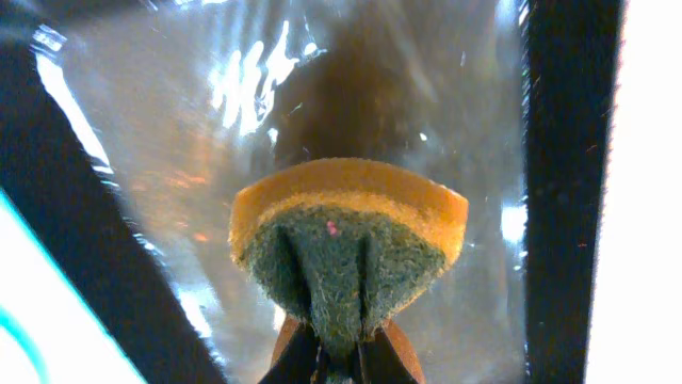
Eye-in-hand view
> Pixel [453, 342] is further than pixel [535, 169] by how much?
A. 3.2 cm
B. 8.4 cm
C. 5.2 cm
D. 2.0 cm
C
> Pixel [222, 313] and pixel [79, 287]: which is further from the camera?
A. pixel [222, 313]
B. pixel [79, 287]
A
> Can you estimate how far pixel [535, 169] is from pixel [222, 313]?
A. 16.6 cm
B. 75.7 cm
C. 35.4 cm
A
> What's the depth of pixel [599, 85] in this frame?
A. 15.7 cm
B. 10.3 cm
B
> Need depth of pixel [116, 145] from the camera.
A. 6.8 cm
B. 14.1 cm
B
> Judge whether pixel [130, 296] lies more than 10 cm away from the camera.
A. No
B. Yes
B
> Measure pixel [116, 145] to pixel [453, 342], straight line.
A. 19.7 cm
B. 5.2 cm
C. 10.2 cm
A
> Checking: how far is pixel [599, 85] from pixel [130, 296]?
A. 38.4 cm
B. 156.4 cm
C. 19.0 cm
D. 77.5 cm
C
